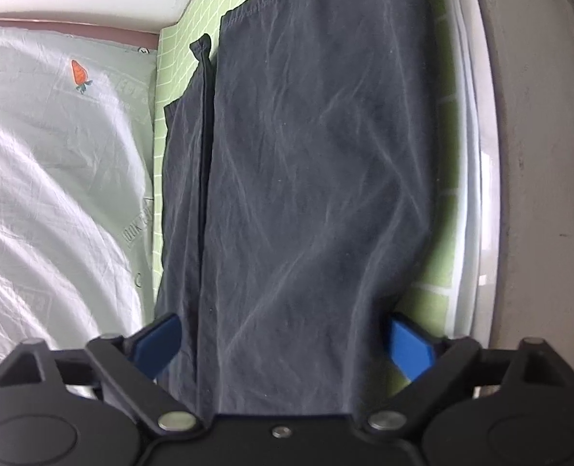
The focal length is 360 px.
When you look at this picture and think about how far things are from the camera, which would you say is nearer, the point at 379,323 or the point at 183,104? The point at 379,323, by the look of it.
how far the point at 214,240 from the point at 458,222 roughly 25.3 centimetres
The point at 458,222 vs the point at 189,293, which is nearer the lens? The point at 458,222.
